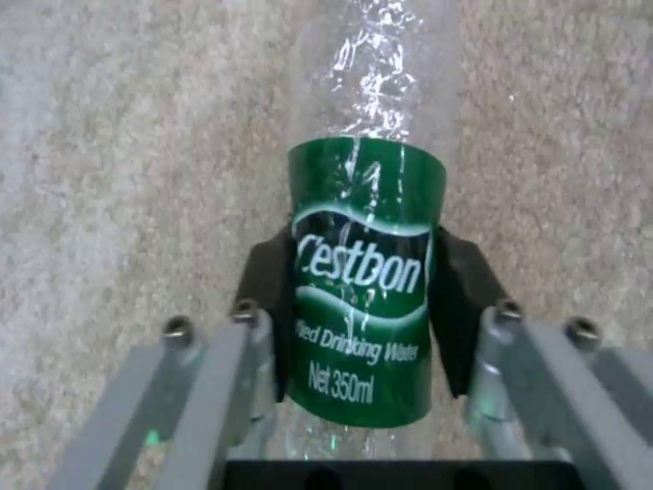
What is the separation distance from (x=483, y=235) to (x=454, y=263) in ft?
0.131

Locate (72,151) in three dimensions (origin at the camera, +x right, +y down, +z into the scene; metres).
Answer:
(-0.117, -0.033, 0.150)

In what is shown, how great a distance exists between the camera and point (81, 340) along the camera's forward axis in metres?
0.147

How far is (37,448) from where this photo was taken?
147mm

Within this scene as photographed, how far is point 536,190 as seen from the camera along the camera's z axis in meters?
0.131

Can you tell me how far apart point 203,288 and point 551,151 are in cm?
14.9

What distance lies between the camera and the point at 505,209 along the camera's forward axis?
0.433 feet

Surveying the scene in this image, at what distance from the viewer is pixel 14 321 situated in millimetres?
150

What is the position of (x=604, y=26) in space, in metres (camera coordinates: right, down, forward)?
(0.109, -0.066, 0.131)

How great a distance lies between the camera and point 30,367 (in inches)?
5.86

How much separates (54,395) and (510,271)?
0.201m

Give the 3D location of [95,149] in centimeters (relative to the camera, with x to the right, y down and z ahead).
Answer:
(-10.5, -3.4, 14.9)

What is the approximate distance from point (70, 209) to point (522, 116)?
198 millimetres

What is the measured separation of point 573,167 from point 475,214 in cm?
4.0

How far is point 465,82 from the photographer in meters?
0.135

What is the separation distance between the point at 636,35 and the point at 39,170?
0.256 meters

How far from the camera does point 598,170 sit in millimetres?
129

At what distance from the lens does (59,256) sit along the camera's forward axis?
149 millimetres
